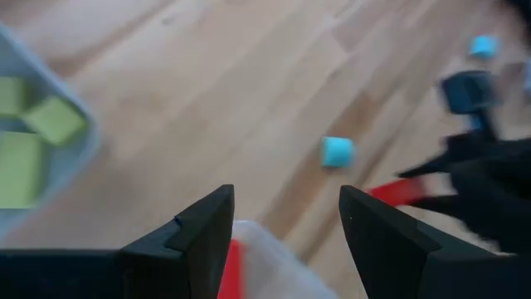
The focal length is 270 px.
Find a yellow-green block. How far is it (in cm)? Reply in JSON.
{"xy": [21, 144], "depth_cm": 21.3}
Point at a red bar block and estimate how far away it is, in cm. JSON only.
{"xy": [233, 281], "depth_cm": 25.5}
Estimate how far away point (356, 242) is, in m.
0.092
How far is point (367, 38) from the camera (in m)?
0.374
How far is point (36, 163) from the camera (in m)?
0.215
